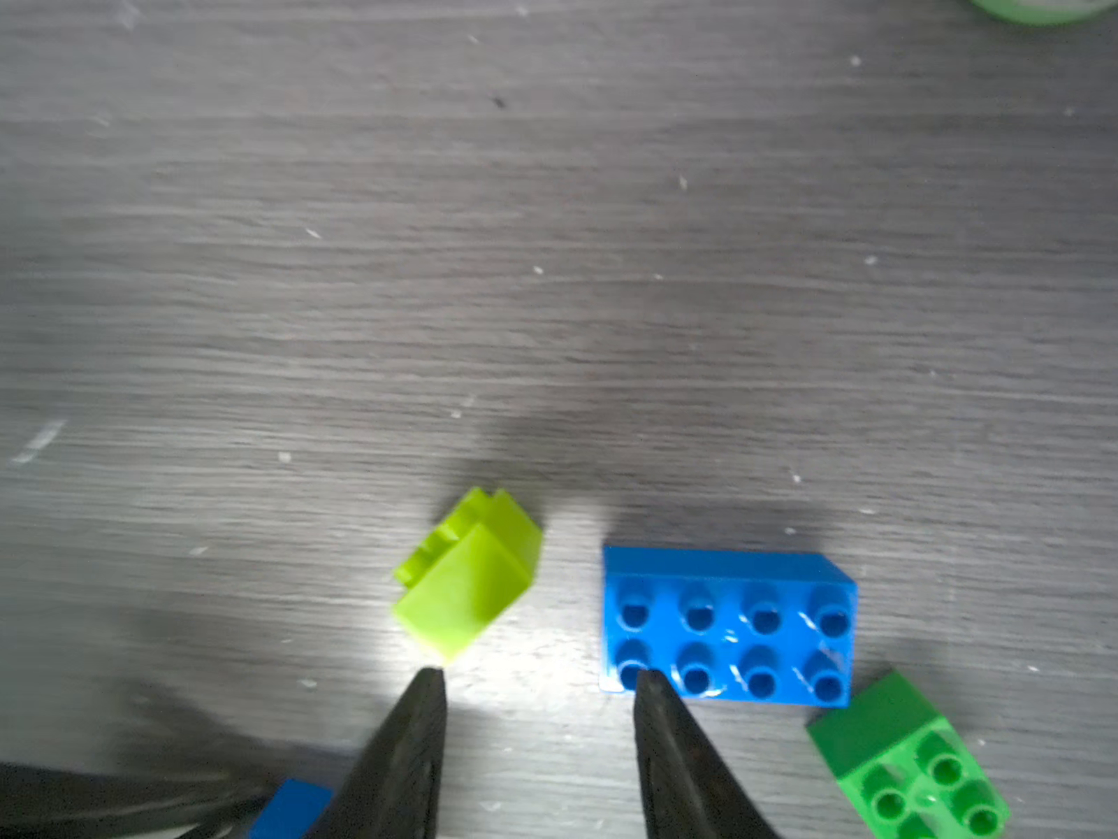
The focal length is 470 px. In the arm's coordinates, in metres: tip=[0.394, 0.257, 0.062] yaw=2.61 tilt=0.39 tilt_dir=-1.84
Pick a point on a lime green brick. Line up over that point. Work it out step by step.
Lime green brick: at (471, 566)
Spot straight below the gripper: (574, 587)
Gap right in the picture: about -0.024 m
Gap up in the picture: about 0.015 m
Picture right, in the arm's axes = (cos(yaw), sin(yaw)) = (cos(2.61), sin(2.61)) = (-0.862, 0.507)
Picture up, in the arm's axes = (-sin(yaw), cos(yaw)) = (-0.507, -0.862)
Move = gap right * picture right + gap up * picture up = -0.024 * (-0.862, 0.507) + 0.015 * (-0.507, -0.862) = (0.013, -0.025) m
New position = tip + move = (0.394, 0.257) + (0.013, -0.025) = (0.407, 0.232) m
Distance to move = sqrt(0.013^2 + (-0.025)^2) = 0.028 m
Lined up before moving (within 0.02 m)? 0.028 >= 0.02, so no
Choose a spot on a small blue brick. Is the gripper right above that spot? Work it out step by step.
Small blue brick: at (736, 621)
Spot straight below the gripper: (574, 587)
Gap right in the picture: about 0.043 m
Gap up in the picture: about 0.002 m
Picture right, in the arm's axes = (cos(yaw), sin(yaw)) = (cos(2.61), sin(2.61)) = (-0.862, 0.507)
Picture up, in the arm's axes = (-sin(yaw), cos(yaw)) = (-0.507, -0.862)
Move = gap right * picture right + gap up * picture up = 0.043 * (-0.862, 0.507) + 0.002 * (-0.507, -0.862) = (-0.038, 0.020) m
New position = tip + move = (0.394, 0.257) + (-0.038, 0.020) = (0.356, 0.277) m
Distance to move = sqrt((-0.038)^2 + 0.020^2) = 0.043 m
Lined up (within 0.02 m)? 0.043 >= 0.02, so no
